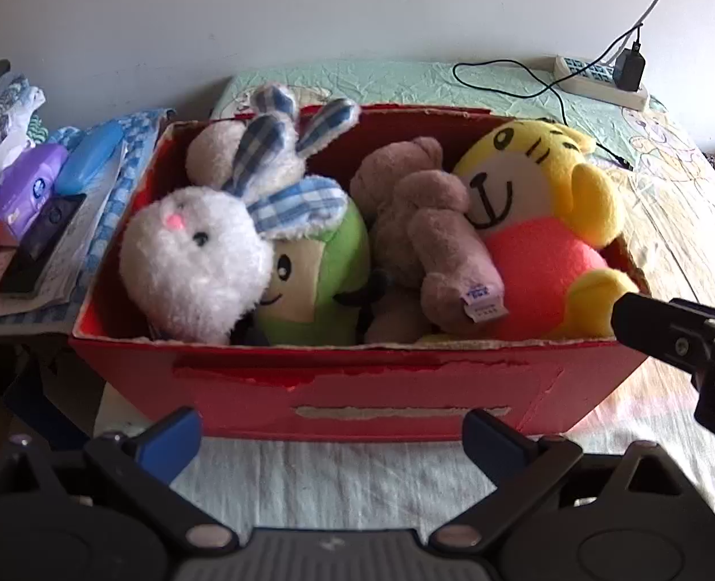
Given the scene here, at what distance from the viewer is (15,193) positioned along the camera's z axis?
1.283 feet

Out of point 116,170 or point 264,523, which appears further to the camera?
point 116,170

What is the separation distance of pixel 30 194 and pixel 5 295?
0.461ft

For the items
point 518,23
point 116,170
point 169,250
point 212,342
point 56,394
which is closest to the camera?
point 169,250

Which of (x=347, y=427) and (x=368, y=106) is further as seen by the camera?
(x=368, y=106)

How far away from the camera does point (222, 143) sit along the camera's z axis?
9.25 inches

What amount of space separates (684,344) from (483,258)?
0.121 m

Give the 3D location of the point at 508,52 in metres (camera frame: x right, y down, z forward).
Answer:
(0.256, -0.399, 0.599)

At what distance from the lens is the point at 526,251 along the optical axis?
0.209 meters

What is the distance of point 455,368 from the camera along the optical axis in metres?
0.173

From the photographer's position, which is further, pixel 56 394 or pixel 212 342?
pixel 56 394

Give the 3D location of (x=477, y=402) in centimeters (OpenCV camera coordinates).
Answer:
(6.2, 5.7, 20.8)

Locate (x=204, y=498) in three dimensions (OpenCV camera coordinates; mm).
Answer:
(-99, 135, 241)

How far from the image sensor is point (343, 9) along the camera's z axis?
0.548m

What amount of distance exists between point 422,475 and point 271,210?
0.184m

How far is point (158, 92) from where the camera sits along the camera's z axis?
24.88 inches

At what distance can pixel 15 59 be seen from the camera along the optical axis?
502mm

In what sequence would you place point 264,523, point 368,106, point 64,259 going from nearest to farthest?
point 264,523 < point 368,106 < point 64,259

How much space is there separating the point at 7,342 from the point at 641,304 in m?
0.536

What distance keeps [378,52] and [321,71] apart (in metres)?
0.101

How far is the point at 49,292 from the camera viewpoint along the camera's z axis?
1.176ft

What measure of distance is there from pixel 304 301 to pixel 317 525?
0.140m

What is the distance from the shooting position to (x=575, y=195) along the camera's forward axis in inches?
7.95
